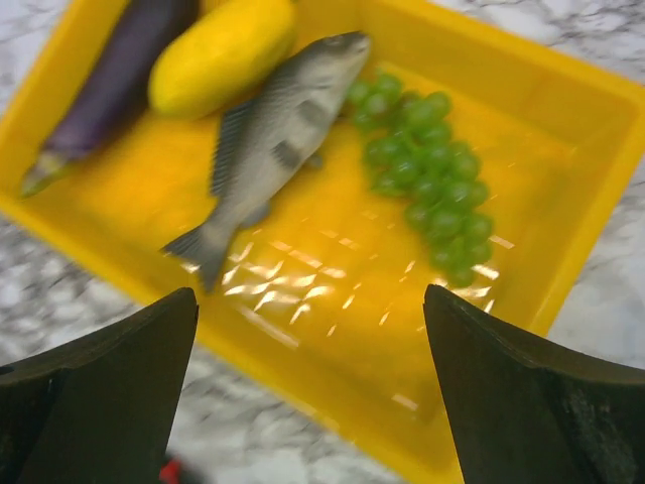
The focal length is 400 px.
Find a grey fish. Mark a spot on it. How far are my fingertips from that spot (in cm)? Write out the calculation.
Where the fingertips would meet: at (308, 296), depth ≈ 14.9 cm
Grey fish: at (276, 131), depth ≈ 26.4 cm
Ahead = object depth - fingertip depth = 26.4 - 14.9 = 11.5 cm
Right of the fingertips ≈ -2.6 cm
Down from the fingertips ≈ -9.5 cm
Distance = √(ahead² + right² + down²) = √(11.5² + (-2.6)² + (-9.5)²) = 15.1 cm
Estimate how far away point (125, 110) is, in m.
0.298
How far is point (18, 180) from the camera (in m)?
0.286
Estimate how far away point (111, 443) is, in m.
0.088
